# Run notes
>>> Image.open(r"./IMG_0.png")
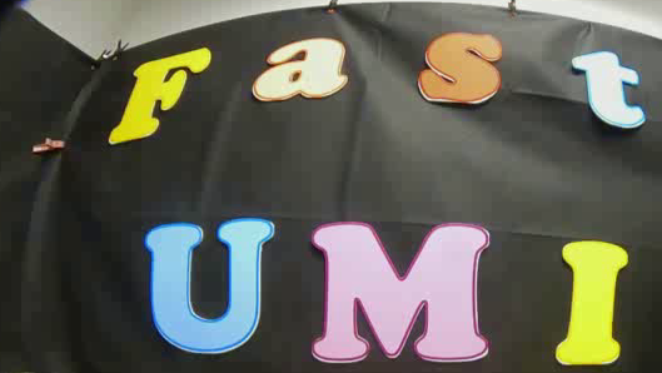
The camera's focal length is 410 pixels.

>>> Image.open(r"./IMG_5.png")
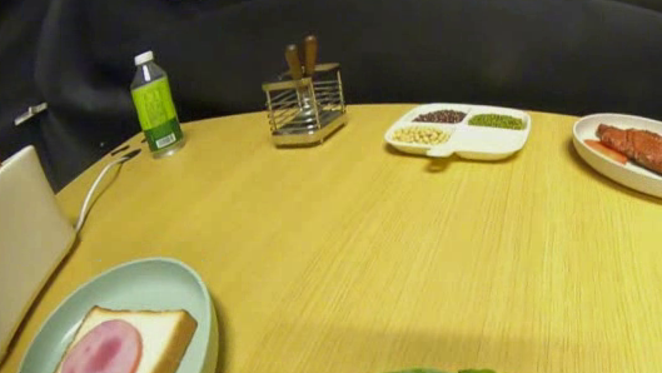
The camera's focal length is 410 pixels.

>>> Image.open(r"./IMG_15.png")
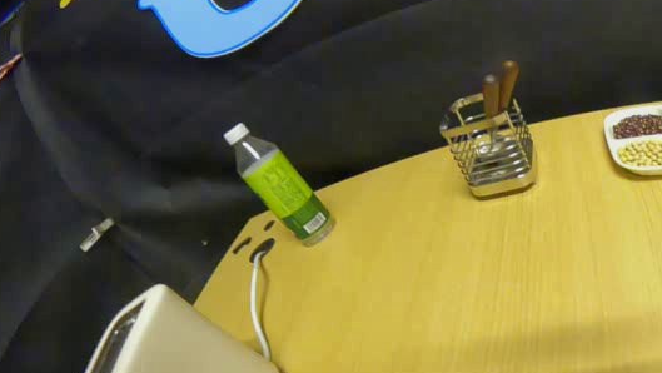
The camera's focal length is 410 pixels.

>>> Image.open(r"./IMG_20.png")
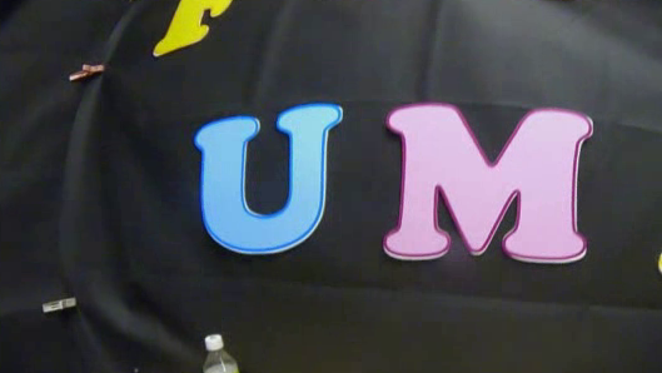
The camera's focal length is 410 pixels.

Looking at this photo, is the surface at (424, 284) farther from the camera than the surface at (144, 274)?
no
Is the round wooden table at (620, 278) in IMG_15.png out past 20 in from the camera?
no
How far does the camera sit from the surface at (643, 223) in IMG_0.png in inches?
29.7
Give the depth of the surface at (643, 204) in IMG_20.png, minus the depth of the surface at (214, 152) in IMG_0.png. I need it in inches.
-16.9
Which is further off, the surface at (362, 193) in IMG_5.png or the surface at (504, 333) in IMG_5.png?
surface at (362, 193) in IMG_5.png
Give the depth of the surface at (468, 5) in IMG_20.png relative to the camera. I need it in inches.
29.4
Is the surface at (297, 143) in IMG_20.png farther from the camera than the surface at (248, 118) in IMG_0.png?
no
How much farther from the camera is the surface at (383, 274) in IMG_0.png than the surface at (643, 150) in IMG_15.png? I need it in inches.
18.6
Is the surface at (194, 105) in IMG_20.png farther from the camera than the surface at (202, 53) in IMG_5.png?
yes
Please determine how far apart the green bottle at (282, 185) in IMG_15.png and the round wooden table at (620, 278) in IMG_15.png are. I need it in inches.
17.0
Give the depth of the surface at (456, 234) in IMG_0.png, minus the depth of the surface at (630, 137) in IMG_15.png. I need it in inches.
17.2
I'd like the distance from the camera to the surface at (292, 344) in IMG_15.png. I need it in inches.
16.7
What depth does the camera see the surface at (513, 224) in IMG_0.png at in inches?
31.8
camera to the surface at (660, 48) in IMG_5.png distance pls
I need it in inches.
18.9
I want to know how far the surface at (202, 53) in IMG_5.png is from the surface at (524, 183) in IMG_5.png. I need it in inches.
28.4
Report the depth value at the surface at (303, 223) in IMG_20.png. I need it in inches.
31.4
